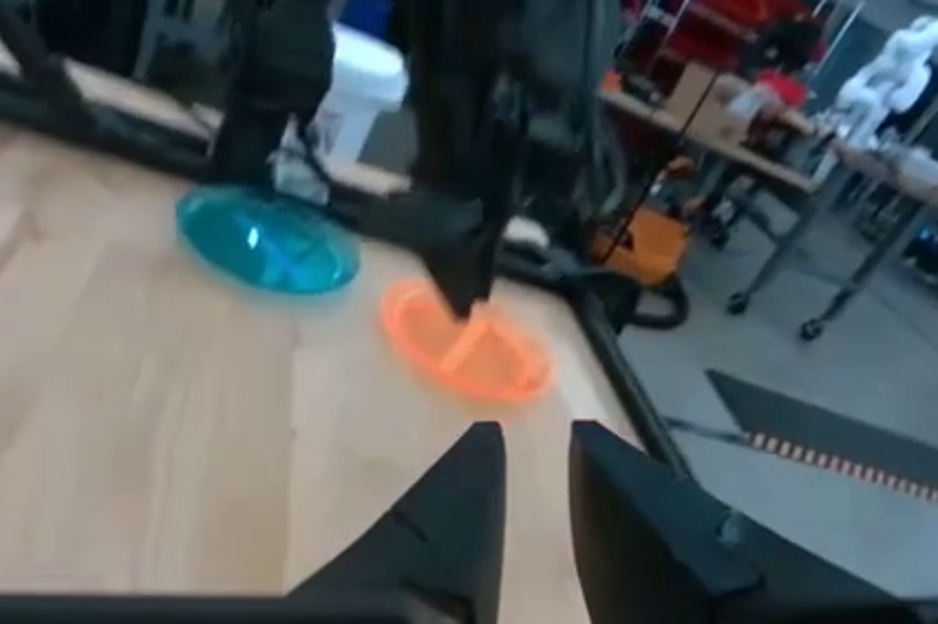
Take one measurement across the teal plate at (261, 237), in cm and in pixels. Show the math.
Physical size ≈ 14.8 cm
Opposite edges: (178, 221), (358, 264)
Size in pixels = √((358 − 178)² + (264 − 221)²) = 185 px
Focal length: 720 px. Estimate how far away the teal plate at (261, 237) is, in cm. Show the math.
Depth = focal length × physical size ÷ size in pixels = 720 × 14.8 ÷ 185 = 57.6 cm
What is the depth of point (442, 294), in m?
0.463
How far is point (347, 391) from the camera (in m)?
0.485
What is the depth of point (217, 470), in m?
0.381
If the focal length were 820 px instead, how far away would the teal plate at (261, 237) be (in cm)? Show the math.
Depth = focal length × physical size ÷ size in pixels = 820 × 14.8 ÷ 185 = 65.6 cm
